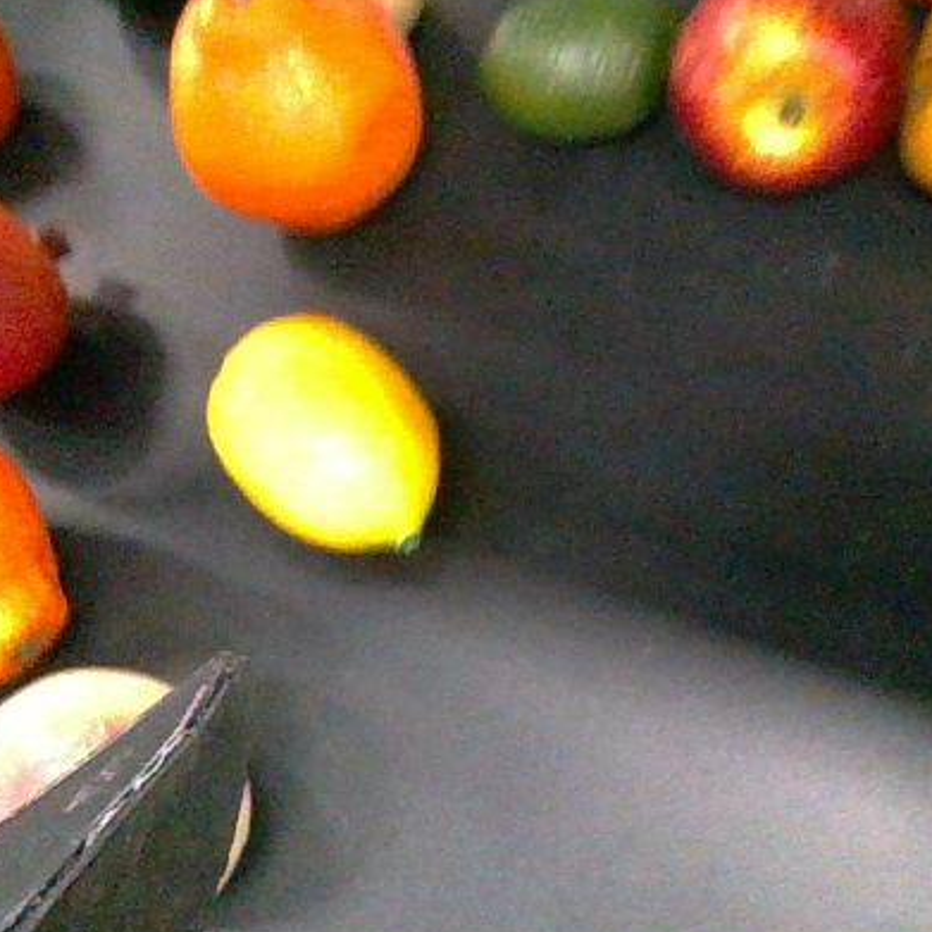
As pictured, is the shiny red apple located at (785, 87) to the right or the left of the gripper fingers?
Right
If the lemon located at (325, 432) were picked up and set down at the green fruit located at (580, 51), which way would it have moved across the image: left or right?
Right
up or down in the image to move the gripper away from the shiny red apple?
Down
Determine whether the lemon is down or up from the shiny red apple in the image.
Down
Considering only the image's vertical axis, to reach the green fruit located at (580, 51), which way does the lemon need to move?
Up
